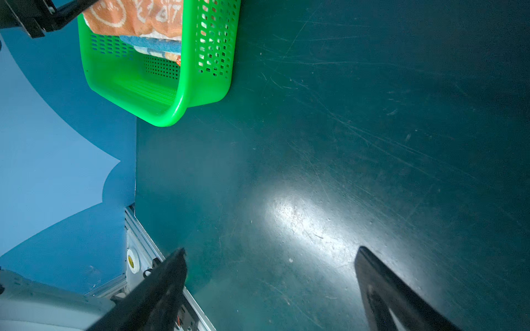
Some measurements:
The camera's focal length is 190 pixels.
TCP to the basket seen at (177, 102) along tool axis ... 13 cm
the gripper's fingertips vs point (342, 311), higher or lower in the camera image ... Higher
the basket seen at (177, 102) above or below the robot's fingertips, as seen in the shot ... Above
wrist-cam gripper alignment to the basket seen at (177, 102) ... Left: 9 cm, then up: 5 cm
